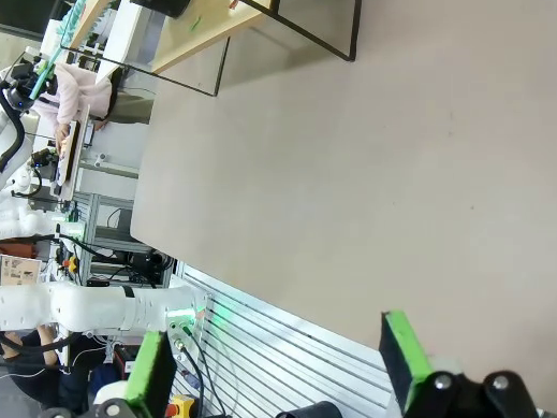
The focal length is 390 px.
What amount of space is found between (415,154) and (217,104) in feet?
1.687

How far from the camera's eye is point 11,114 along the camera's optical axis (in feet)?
2.579

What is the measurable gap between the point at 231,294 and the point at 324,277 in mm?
464

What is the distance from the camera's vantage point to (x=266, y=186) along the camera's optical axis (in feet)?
2.119

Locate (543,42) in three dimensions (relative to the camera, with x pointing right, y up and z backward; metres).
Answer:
(0.284, 0.176, -0.316)

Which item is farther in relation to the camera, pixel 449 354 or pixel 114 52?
pixel 114 52

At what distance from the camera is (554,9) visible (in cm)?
30.2

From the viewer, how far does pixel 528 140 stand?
0.329m

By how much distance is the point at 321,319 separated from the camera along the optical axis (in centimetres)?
51.3

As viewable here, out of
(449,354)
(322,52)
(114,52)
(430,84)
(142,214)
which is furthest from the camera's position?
(114,52)

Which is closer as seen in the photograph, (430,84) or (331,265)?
(430,84)

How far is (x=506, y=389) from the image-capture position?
8.4 cm

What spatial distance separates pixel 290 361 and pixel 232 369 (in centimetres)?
21.2

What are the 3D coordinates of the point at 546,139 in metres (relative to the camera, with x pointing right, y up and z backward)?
(0.266, 0.069, -0.313)

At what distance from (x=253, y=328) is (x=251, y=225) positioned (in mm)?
300

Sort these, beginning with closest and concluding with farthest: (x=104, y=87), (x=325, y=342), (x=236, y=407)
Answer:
(x=325, y=342) < (x=236, y=407) < (x=104, y=87)

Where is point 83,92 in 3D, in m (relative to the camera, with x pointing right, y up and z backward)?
(-1.167, 0.700, -2.042)

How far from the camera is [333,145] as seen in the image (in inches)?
21.34

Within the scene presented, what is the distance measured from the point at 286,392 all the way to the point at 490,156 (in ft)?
2.000

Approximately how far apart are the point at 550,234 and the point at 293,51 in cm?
51.0

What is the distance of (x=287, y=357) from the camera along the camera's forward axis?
749 mm

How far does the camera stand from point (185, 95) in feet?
3.174

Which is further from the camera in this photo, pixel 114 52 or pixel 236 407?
pixel 114 52
